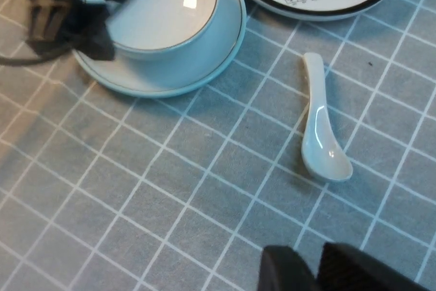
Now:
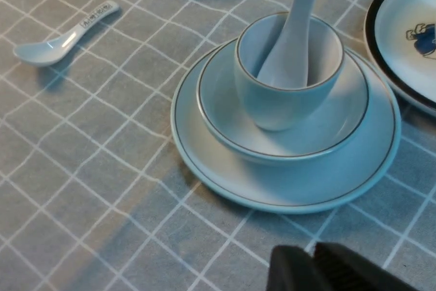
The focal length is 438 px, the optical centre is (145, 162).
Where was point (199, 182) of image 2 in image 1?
[94, 81]
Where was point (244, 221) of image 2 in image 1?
[131, 108]
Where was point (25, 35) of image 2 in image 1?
out of view
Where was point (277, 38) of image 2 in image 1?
out of view
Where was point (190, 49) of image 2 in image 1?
out of view
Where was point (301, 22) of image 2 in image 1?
out of view
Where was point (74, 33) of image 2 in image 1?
out of view
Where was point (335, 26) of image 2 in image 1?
out of view
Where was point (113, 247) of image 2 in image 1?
[28, 140]
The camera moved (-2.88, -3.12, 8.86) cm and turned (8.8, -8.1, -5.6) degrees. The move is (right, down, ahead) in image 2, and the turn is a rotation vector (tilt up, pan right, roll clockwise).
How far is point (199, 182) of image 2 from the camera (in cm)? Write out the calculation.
In image 1: (94, 81)
Lens distortion: small
Corrected for the turn = (94, 81) rotated by (-8.8, 8.1, 5.6) degrees = (161, 148)
Parallax in x = 161 - 199 = -38 px
Pixels from centre = 161 - 145 = 16 px
Depth = (focal length · move right - pixels from centre · move ahead) / parallax = (438 · (-2.88) - 16 · 8.86) / (-38) = (-1261.44 - 141.76) / (-38) = -1403.2 / (-38) = 36.9 cm
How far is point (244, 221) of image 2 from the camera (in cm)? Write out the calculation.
In image 1: (131, 108)
Lens distortion: small
Corrected for the turn = (131, 108) rotated by (-8.8, 8.1, 5.6) degrees = (195, 177)
Parallax in x = 195 - 244 = -49 px
Pixels from centre = 195 - 145 = 50 px
Depth = (focal length · move right - pixels from centre · move ahead) / parallax = (438 · (-2.88) - 50 · 8.86) / (-49) = (-1261.44 - 443) / (-49) = -1704.44 / (-49) = 34.8 cm
